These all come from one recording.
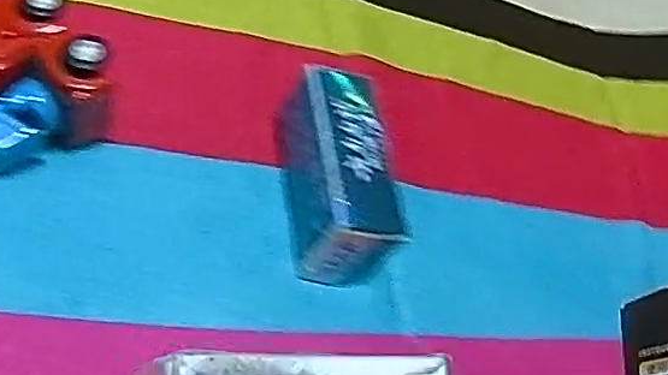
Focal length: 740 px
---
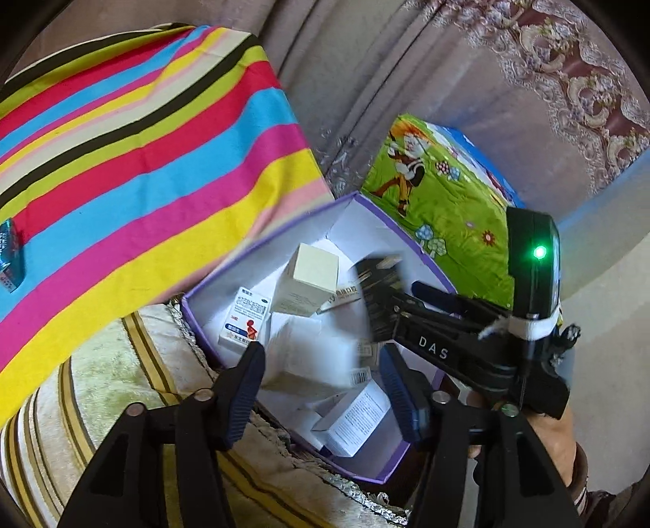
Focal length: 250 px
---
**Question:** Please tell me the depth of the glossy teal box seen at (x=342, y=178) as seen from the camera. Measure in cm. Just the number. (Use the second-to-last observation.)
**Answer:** 23.1

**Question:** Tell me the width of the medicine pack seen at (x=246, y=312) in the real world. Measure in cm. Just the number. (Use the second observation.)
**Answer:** 4.2

